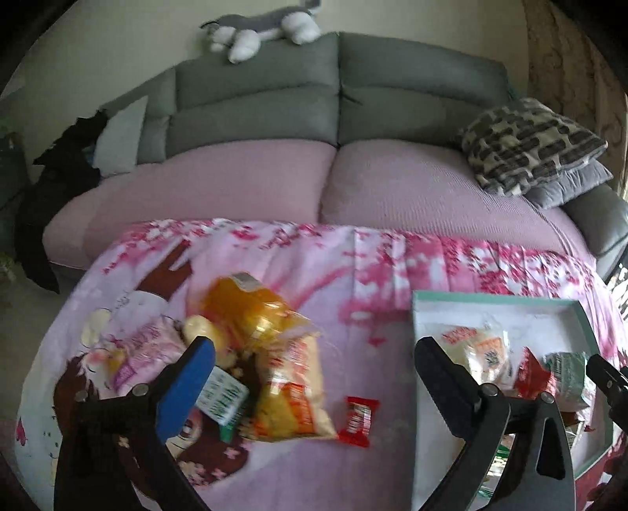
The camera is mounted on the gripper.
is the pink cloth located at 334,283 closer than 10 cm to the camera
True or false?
false
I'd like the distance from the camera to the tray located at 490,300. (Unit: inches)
8.5 in
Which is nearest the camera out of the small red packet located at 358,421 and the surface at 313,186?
the small red packet located at 358,421
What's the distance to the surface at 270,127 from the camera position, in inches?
30.4 in
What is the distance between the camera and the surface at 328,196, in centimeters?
49.0 cm
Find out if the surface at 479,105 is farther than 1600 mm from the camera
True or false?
false
